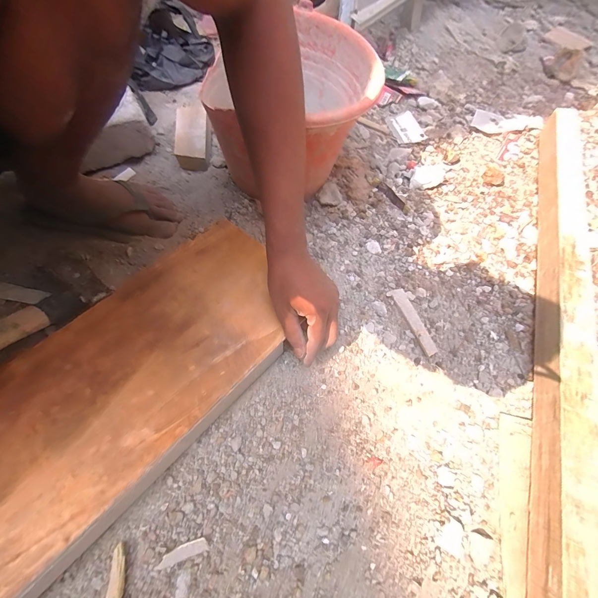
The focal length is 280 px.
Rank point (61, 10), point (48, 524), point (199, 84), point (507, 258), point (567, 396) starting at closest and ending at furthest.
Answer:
point (61, 10) → point (48, 524) → point (567, 396) → point (507, 258) → point (199, 84)

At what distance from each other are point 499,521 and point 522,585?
5.3 centimetres

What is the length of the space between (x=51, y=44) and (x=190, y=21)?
673 mm

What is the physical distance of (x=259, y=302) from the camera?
15.17 inches

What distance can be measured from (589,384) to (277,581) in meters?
0.411

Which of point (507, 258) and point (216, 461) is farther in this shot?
point (507, 258)

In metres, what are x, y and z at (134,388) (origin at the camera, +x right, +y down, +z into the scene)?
(-0.191, 0.103, 0.328)

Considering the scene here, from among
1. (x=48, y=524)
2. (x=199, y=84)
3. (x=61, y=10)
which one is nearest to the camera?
(x=61, y=10)

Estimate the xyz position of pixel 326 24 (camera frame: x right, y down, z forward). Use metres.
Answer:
(0.044, -0.435, 0.449)

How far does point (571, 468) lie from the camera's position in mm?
292

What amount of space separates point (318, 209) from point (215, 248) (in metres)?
0.211

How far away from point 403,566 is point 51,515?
35.6cm

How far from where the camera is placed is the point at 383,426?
37.2 centimetres

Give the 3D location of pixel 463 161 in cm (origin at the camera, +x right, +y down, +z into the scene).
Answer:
(36.1, -30.2, 62.2)

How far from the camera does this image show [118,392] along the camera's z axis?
32.6 cm

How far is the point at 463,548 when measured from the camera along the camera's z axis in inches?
12.42

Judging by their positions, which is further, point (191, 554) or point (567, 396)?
point (567, 396)

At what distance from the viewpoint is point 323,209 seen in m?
0.532

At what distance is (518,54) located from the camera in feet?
2.860

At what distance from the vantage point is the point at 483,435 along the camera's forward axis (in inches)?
14.50

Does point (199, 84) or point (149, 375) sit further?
point (199, 84)

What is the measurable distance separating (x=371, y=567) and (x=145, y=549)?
240 mm

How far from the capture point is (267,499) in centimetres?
32.2
